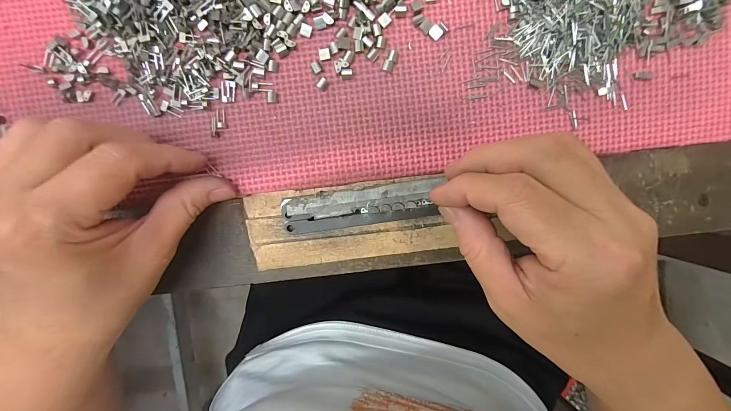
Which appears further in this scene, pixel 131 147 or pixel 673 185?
pixel 673 185

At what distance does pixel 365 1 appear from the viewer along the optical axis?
0.180 m

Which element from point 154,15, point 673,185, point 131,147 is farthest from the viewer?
point 673,185

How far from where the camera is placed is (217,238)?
0.211 metres

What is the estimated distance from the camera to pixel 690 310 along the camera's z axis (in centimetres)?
85.7

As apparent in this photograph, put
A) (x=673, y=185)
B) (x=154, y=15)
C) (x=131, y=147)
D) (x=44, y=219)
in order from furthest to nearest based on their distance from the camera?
(x=673, y=185), (x=154, y=15), (x=131, y=147), (x=44, y=219)

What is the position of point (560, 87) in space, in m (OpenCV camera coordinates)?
(0.118, -0.071, 0.188)

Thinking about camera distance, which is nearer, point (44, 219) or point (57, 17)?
point (44, 219)

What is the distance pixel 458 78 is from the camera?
7.40 inches

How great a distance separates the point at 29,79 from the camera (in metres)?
0.183

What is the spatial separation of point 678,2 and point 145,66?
312 mm

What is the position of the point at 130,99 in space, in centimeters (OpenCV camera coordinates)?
(-14.0, -6.3, 18.5)

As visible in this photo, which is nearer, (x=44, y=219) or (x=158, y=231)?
(x=44, y=219)

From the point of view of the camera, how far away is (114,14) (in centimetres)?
17.3

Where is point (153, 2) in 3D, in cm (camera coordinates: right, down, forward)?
(-11.9, -11.3, 17.4)

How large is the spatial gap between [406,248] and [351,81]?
4.41 inches

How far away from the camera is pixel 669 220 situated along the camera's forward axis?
211mm

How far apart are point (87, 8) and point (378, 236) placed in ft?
0.700

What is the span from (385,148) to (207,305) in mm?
919

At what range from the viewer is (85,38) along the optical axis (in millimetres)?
180

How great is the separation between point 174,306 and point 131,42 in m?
0.768

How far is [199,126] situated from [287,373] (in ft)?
0.675

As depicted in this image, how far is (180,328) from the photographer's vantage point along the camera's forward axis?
79.6cm
